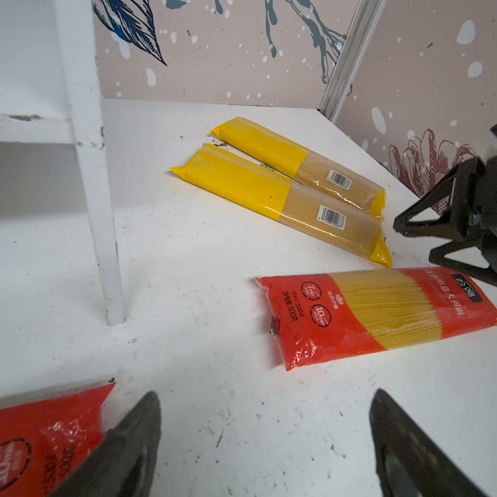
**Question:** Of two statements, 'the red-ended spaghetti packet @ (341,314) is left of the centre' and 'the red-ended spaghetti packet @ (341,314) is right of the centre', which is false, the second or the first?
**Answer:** the first

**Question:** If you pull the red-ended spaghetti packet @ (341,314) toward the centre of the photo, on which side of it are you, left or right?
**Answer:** left

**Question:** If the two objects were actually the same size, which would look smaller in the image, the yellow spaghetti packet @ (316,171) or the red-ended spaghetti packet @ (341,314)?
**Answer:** the yellow spaghetti packet

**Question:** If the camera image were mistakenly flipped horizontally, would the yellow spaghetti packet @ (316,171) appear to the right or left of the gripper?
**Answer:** left

